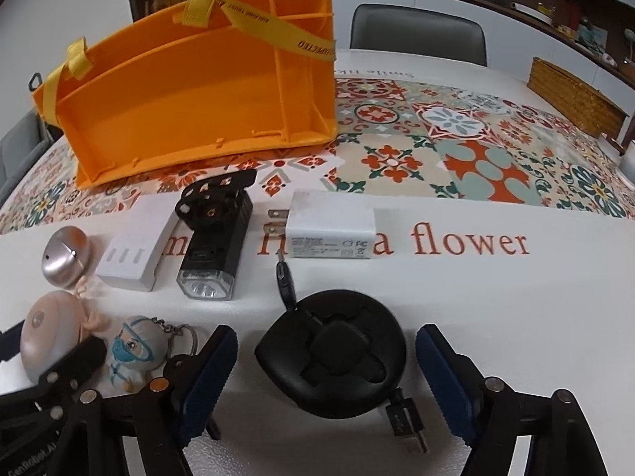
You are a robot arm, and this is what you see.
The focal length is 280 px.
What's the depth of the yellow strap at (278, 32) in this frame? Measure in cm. Depth: 12.8 cm.
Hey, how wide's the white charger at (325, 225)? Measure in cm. Something like 3.7 cm.
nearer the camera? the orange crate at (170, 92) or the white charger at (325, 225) The white charger.
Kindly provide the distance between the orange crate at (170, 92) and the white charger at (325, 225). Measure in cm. Roughly 17.1 cm in a straight line.
